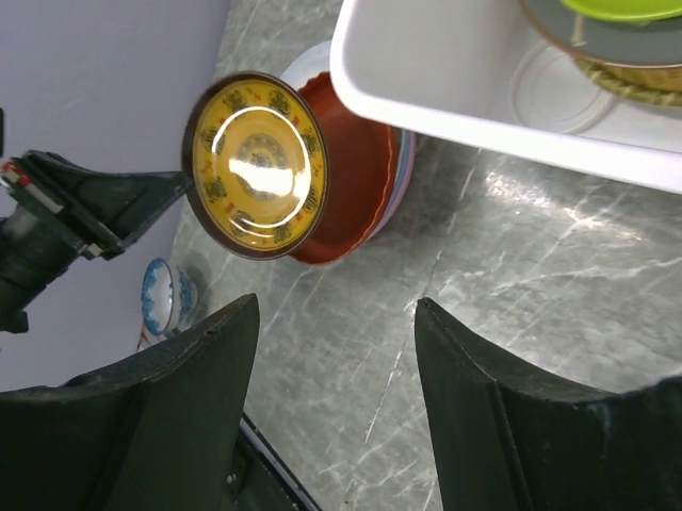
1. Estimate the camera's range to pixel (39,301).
about 663 millimeters
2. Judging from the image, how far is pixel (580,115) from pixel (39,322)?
about 794 millimeters
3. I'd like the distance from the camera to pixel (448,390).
about 96 millimeters
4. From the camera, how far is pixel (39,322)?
about 673 millimeters
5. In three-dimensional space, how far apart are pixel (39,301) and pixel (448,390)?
about 769 millimeters
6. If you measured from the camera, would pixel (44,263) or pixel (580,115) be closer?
pixel (580,115)
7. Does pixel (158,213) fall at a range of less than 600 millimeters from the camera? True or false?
true
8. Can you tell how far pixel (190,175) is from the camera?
about 375 millimeters
